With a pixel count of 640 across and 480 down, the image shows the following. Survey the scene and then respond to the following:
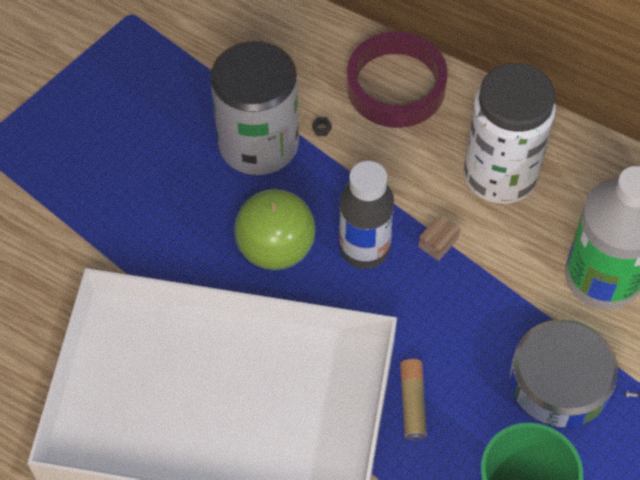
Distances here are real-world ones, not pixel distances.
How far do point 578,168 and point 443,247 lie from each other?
159 mm

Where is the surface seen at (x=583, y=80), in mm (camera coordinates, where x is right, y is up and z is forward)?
(326, 198, 1722)

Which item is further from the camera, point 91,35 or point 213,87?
point 91,35

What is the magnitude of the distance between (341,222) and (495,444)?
24.3 centimetres

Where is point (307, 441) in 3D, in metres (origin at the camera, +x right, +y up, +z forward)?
(-0.010, -0.165, 1.135)

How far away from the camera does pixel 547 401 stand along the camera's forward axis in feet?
3.66

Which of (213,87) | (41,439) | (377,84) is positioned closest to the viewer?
(41,439)

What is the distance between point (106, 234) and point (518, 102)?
0.38m

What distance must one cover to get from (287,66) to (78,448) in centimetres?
36.4

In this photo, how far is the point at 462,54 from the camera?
1.81 metres

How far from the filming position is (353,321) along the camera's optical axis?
3.820 ft

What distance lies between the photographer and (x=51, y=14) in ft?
4.45

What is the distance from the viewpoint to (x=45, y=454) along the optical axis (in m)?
1.13

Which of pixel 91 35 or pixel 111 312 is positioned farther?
pixel 91 35

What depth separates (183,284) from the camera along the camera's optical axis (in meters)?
1.17

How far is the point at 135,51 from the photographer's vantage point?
1.33 m

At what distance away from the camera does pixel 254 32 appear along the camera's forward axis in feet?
4.41
